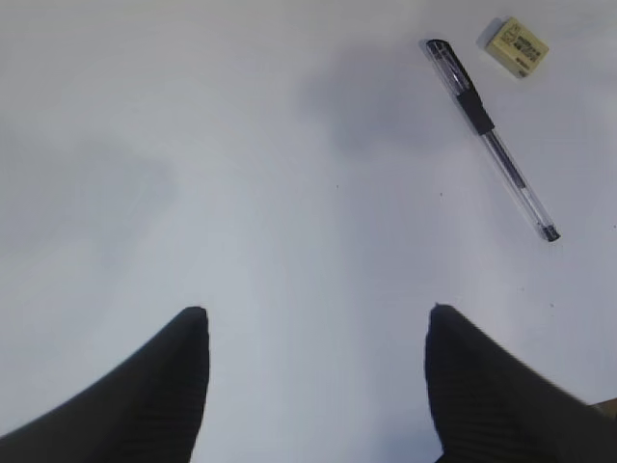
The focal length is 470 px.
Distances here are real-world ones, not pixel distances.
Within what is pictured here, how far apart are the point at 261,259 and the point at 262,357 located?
0.202ft

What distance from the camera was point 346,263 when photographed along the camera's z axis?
30.4cm

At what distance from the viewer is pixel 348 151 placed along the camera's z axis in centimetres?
30.3

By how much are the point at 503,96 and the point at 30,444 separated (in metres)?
0.315

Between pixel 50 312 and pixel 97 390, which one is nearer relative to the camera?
pixel 97 390

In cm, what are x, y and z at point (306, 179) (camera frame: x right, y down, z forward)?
(-0.2, -2.3, 30.1)

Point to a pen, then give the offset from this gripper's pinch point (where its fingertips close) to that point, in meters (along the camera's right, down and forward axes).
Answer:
(492, 140), offset (0.116, -0.081, 0.188)

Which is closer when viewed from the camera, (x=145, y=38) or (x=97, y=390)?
(x=97, y=390)

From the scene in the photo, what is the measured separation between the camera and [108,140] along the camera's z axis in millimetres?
292

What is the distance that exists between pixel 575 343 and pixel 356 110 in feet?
0.692

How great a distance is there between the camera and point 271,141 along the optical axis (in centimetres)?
29.9

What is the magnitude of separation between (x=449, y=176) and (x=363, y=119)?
67 mm

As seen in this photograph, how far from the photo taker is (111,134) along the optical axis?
292 mm

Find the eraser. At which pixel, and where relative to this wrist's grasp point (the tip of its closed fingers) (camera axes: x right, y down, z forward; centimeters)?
(518, 46), offset (12.9, -13.7, 17.8)

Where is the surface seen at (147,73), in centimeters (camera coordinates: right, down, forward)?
(-9.9, -8.7, 29.3)

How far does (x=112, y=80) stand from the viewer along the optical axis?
0.957 feet

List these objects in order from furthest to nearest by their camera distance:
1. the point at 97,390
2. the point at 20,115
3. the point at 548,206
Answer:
the point at 548,206
the point at 20,115
the point at 97,390

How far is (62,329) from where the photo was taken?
0.291 metres

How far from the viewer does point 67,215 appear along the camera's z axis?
0.954 ft
